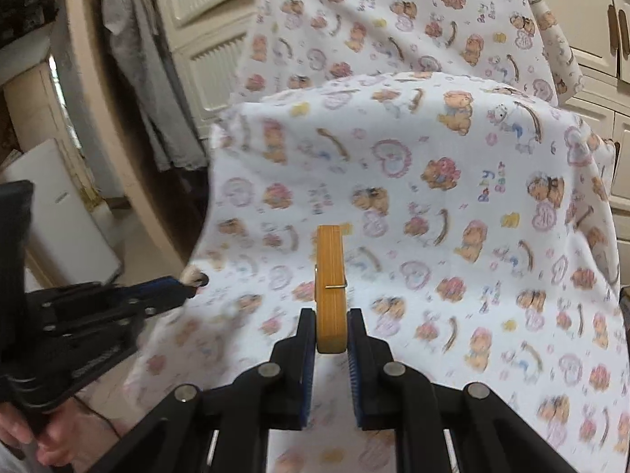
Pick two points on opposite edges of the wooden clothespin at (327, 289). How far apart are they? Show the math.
True size ≈ 1.4 cm
Opposite edges: (314, 289), (346, 289)
Apparent size = 346 - 314 = 32 px
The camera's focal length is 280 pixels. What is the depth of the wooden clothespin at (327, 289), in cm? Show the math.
Distance = focal length · true size / apparent size = 280 · 1.4 / 32 = 12.2 cm
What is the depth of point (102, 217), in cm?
190.2
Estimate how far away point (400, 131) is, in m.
0.200
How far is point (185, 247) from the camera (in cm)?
70.0
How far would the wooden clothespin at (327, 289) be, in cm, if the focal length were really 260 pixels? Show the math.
Distance = focal length · true size / apparent size = 260 · 1.4 / 32 = 11.4 cm
